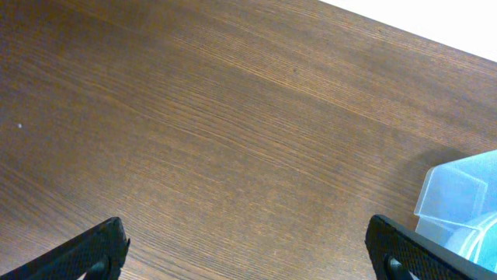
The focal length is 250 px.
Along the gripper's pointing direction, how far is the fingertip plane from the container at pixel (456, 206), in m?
About 0.169 m.
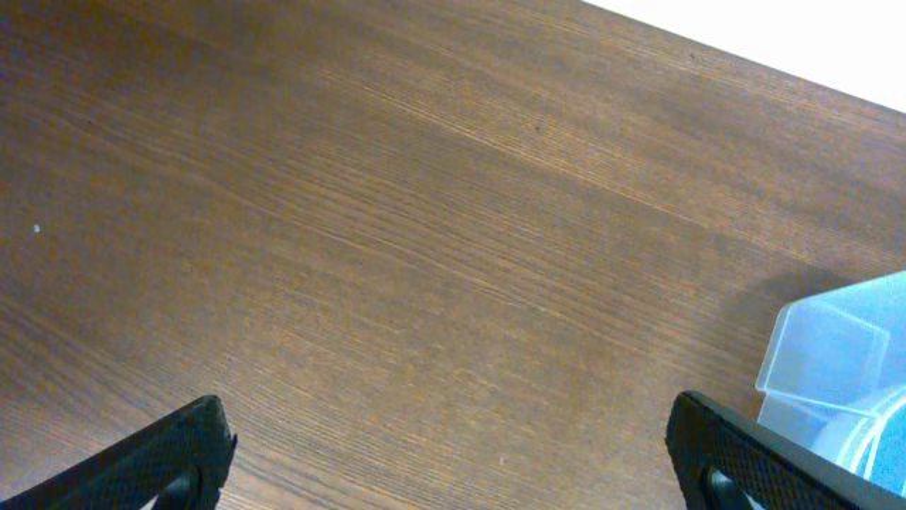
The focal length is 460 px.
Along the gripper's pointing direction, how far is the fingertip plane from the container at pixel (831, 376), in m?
About 0.169 m.
